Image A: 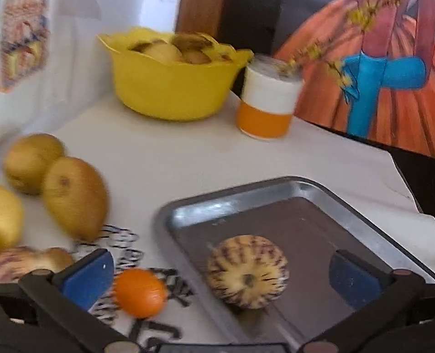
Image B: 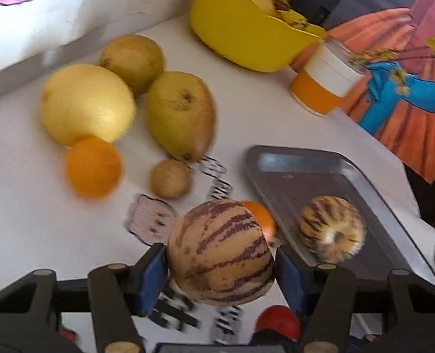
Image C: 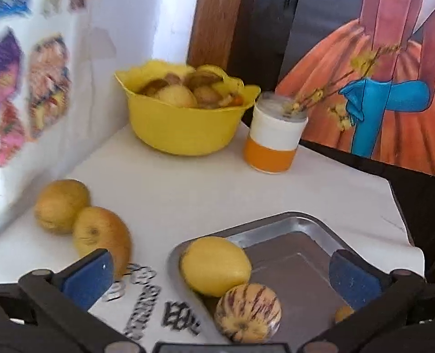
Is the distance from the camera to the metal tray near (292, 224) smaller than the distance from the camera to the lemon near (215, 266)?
No
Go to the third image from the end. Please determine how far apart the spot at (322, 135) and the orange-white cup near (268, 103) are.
14.6 cm
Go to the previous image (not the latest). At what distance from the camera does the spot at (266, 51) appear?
41.4 cm
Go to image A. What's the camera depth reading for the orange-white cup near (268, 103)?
43.7 cm
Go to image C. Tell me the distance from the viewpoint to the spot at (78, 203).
31.0 cm
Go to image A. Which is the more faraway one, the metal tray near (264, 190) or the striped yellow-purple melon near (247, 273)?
The metal tray
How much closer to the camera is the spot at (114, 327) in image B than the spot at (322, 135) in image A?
46.7 cm
